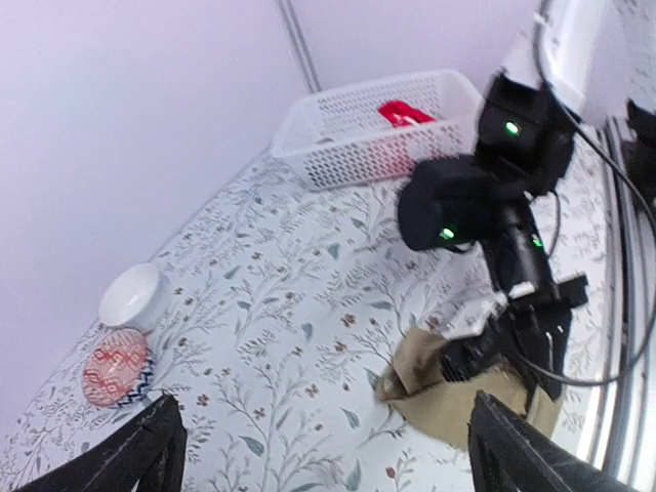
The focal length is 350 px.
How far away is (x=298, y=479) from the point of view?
0.272 m

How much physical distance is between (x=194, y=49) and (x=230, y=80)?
0.113 metres

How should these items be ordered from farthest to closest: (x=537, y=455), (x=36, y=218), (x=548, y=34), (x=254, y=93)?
1. (x=254, y=93)
2. (x=36, y=218)
3. (x=548, y=34)
4. (x=537, y=455)

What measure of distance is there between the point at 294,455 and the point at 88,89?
0.617 meters

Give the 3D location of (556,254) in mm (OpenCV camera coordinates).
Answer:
(280, 17, 361)

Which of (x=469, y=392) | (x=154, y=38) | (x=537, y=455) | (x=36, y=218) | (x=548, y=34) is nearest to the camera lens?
(x=537, y=455)

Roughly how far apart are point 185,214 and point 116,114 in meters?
0.248

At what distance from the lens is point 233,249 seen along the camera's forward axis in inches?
22.06

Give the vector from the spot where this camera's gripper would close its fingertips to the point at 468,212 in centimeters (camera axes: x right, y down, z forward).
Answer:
(10.8, -7.3, 15.5)

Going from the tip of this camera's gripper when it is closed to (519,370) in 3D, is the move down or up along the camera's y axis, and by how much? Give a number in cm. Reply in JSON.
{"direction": "down", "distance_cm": 6.0}

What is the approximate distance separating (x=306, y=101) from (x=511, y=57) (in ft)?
1.724

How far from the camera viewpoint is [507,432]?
6.9 centimetres

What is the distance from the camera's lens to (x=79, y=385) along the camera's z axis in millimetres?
427

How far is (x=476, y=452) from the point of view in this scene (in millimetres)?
83

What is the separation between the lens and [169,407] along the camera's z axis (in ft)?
0.279

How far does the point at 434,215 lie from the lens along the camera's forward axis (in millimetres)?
241

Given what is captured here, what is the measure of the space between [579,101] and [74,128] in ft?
2.200

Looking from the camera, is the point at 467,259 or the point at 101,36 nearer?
the point at 467,259

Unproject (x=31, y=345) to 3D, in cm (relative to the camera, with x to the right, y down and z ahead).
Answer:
(-50.6, 18.0, 43.5)

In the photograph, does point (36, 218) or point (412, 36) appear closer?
point (36, 218)

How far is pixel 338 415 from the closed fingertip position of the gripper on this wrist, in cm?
24.8

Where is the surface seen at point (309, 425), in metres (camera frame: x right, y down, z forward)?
(-0.016, 0.182, 0.311)

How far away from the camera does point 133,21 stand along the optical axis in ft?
1.598

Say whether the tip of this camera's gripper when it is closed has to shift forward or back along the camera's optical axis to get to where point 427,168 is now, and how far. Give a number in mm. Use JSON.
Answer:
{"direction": "forward", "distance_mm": 150}

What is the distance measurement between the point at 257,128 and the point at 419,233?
2.084 ft

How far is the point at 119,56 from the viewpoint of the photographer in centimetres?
48.8
